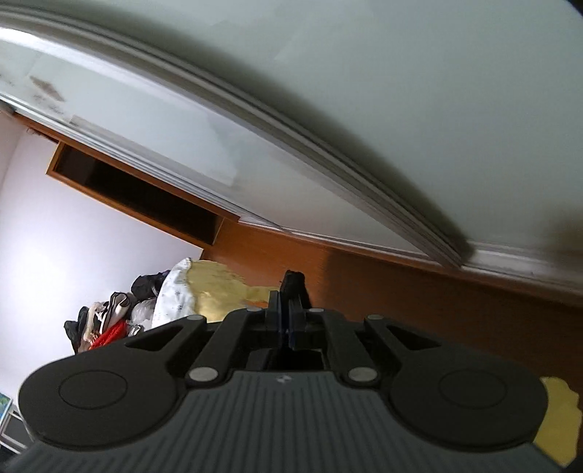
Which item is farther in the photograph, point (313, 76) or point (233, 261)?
point (233, 261)

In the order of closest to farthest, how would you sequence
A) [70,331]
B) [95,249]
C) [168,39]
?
[168,39]
[70,331]
[95,249]

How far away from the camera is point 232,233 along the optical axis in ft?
7.777

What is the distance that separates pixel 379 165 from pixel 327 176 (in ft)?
0.212

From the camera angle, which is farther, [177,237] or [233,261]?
[177,237]

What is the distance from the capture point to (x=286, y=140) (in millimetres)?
262

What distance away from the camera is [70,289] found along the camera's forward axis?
2.129 m

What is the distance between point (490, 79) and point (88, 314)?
118.77 inches

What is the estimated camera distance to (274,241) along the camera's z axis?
1606 millimetres

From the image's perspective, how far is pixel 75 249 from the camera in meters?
2.169

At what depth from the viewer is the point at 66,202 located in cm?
210.8

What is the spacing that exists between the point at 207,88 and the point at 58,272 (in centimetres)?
299.9

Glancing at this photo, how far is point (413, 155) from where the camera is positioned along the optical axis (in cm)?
24.7

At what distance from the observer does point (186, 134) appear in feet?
1.339

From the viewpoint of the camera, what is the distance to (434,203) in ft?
1.079

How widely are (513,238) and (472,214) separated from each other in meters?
0.092

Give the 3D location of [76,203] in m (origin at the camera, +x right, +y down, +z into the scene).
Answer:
(-2.161, -0.316, 2.171)

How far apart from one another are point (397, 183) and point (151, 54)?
316 millimetres

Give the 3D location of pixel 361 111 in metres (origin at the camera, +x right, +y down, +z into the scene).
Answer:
(0.067, -0.109, 0.217)

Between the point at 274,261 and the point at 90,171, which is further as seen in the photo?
the point at 90,171

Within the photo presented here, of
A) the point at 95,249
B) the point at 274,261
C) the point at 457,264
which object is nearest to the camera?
the point at 457,264

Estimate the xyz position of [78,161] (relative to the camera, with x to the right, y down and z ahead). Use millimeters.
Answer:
(-2271, -789, 2244)
